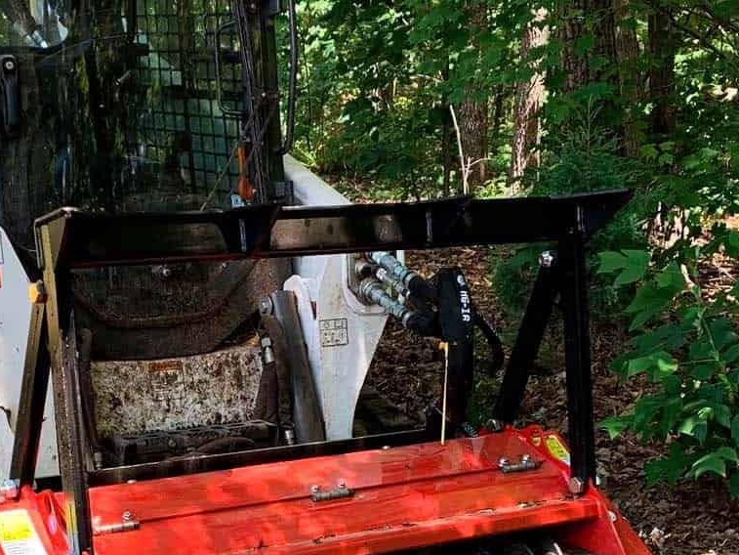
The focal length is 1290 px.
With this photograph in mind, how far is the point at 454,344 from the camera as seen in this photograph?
12.8ft

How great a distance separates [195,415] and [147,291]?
474 mm

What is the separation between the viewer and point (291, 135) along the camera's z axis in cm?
471

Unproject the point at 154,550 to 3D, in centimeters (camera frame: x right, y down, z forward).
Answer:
(-56, 71, 331)

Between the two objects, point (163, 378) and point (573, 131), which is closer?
point (163, 378)

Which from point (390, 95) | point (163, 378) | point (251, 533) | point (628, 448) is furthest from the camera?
point (390, 95)

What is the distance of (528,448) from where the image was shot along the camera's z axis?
4097mm

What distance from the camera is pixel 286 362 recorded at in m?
4.51

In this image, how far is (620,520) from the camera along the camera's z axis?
4.00 metres

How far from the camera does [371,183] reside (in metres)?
9.65

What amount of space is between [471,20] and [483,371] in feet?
5.73

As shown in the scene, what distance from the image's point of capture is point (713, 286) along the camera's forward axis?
742cm

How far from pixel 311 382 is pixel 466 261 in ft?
13.8

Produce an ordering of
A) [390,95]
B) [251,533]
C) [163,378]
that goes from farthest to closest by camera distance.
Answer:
[390,95] > [163,378] > [251,533]

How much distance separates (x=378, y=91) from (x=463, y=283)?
5.10m

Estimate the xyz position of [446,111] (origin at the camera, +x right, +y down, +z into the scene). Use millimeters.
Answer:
(532, -1159, 9229)

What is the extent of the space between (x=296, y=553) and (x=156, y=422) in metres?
1.11

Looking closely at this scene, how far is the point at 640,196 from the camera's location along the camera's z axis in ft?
19.1

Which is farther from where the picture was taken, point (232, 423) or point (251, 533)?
point (232, 423)

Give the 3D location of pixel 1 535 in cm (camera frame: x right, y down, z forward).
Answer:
(-98, 69, 333)

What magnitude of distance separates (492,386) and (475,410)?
0.89ft

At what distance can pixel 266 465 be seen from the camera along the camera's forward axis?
12.4ft

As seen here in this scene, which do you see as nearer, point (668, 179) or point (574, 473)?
point (574, 473)
